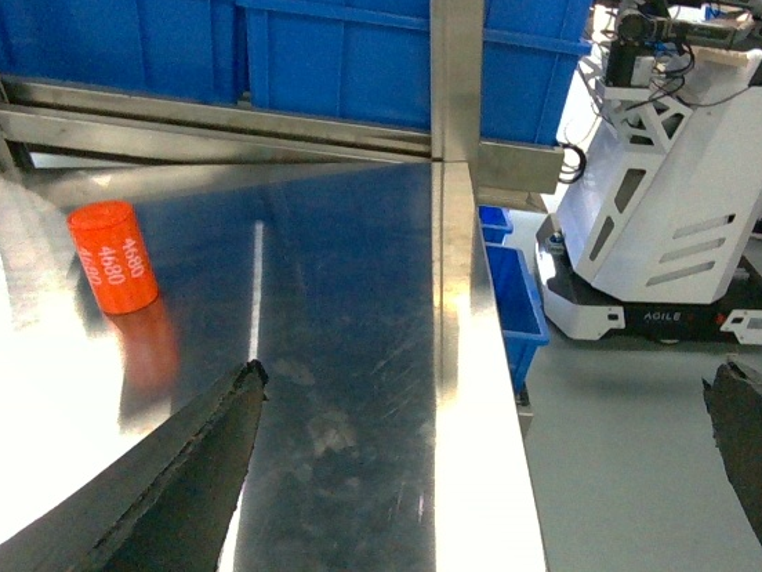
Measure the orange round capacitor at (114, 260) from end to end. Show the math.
True size ≈ 9.0 cm
Opposite edges: (96, 204), (131, 311)
Apparent size = √((131 − 96)² + (311 − 204)²) = 113 px
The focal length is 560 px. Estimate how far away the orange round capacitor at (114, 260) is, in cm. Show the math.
Distance = focal length × true size / apparent size = 560 × 9.0 / 113 = 44.6 cm
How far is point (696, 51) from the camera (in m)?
1.17
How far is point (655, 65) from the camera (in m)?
1.04
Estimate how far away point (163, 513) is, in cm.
7.4
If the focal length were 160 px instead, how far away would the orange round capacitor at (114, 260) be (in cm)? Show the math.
Distance = focal length × true size / apparent size = 160 × 9.0 / 113 = 12.7 cm
